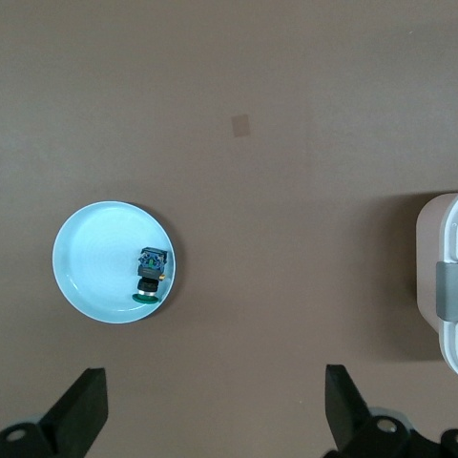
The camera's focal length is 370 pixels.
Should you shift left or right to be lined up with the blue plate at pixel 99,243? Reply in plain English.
To center on the blue plate at pixel 99,243, the arm must translate left.

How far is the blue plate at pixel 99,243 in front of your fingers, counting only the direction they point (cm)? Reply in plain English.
Along the gripper's pointing direction, the blue plate at pixel 99,243 lies ahead of the fingertips by 40.0 centimeters.

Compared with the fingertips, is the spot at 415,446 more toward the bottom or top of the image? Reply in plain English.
The spot at 415,446 is closer to the bottom edge than the fingertips.

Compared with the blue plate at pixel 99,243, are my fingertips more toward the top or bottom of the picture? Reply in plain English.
The fingertips are nearer the bottom of the picture than the blue plate at pixel 99,243.

